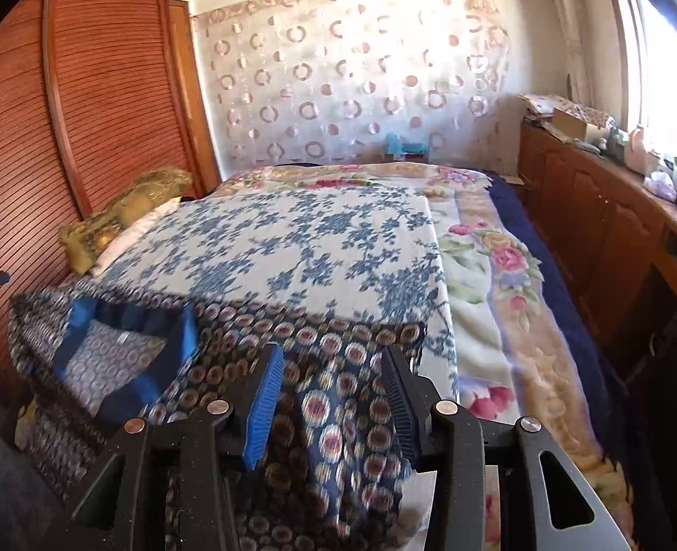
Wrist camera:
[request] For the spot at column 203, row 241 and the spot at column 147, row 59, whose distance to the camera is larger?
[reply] the spot at column 147, row 59
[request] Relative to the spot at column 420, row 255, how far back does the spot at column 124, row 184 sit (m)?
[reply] 0.559 m
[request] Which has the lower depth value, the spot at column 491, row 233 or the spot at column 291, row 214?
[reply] the spot at column 291, row 214
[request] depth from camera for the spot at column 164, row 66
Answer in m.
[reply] 0.921 m
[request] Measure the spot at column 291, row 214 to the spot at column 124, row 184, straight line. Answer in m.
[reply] 0.927 m
